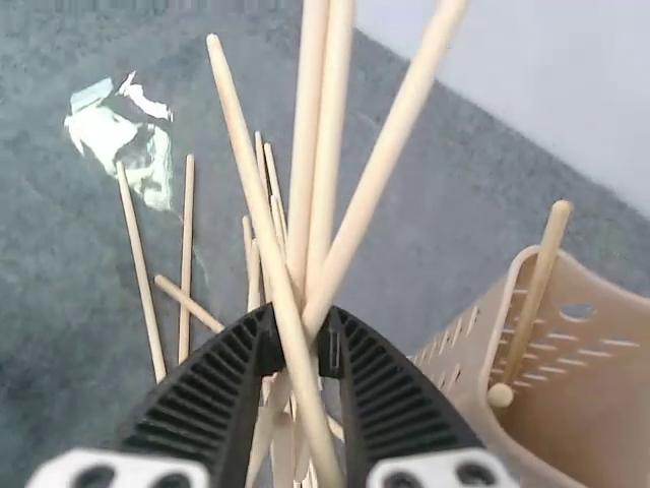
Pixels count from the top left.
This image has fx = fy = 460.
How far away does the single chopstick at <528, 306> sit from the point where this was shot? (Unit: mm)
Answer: Around 193 millimetres.
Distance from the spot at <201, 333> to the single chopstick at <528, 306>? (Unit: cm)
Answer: Around 20.0 centimetres.
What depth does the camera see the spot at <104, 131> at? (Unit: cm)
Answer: I'd say 36.1 centimetres.
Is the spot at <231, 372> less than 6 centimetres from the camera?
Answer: no
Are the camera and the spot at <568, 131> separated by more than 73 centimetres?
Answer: no
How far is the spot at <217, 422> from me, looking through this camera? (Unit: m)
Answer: Maybe 0.087 metres.
